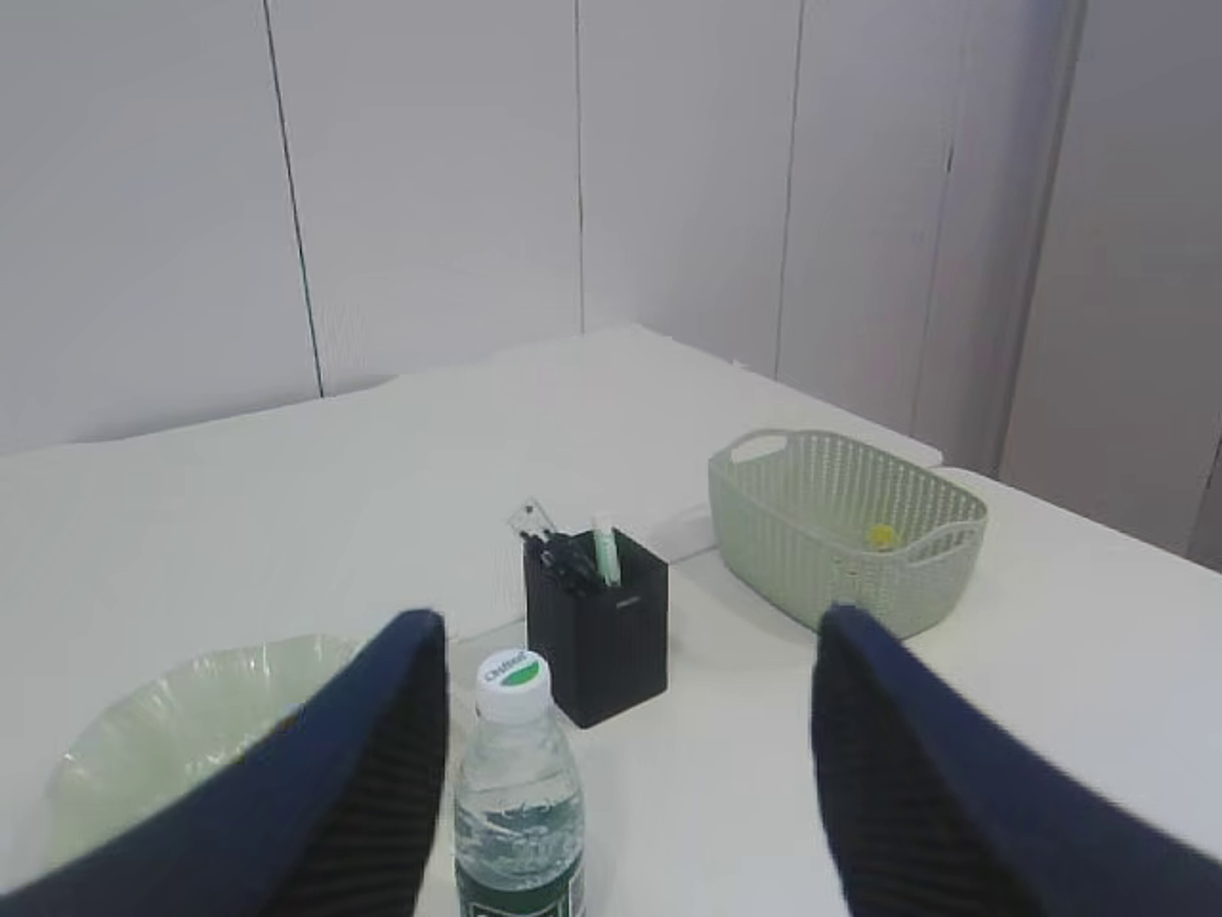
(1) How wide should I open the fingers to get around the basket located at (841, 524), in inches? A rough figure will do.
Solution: 8
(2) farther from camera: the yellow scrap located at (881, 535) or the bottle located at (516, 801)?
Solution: yellow scrap
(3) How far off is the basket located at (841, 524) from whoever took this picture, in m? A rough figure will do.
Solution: 0.86
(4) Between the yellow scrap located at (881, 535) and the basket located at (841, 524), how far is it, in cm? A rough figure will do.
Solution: 6
